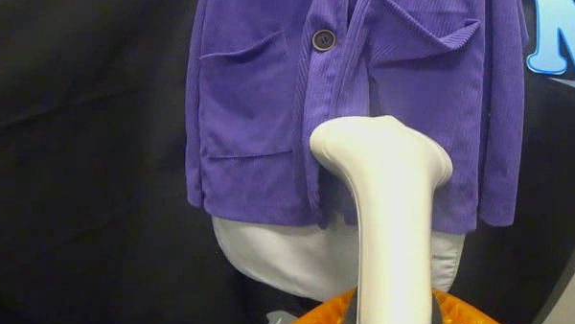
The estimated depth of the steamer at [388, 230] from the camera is 12.0 cm.
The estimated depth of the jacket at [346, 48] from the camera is 24.2 cm.
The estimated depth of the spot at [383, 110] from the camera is 25.5 cm.
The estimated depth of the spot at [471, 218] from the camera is 24.6 cm.
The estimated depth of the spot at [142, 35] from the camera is 74.5 cm.
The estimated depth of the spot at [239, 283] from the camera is 118.2 cm.
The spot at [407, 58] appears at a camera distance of 22.3 cm.
